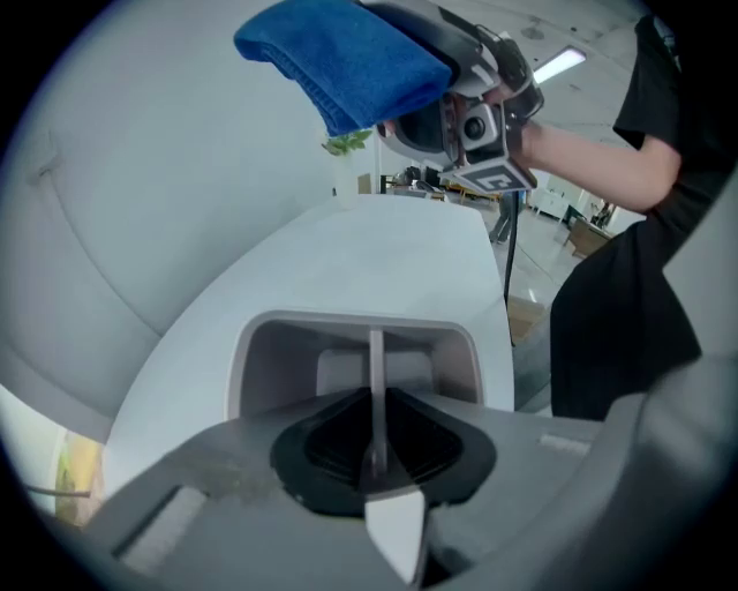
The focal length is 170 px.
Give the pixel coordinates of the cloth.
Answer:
(345, 55)

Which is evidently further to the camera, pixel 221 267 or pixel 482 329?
pixel 221 267

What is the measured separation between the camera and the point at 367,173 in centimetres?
125.3

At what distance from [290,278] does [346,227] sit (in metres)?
0.23

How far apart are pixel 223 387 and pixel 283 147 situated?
807mm

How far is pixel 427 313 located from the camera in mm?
256

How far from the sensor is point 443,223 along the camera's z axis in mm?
474

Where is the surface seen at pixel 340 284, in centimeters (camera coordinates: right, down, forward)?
(-6.0, -2.7, 30.2)

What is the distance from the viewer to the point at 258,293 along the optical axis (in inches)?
11.88

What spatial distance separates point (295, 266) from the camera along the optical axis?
1.147 feet

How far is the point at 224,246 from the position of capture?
0.47 m

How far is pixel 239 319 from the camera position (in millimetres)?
262

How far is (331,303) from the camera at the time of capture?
0.902 feet

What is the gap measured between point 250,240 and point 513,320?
1.48 meters

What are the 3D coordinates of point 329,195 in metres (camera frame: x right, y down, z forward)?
(-0.253, -0.581, 0.871)

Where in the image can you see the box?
(345, 353)

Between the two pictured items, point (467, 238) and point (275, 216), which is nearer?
point (467, 238)

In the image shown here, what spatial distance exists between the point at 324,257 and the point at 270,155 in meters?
0.54

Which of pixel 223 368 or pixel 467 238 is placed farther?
pixel 467 238
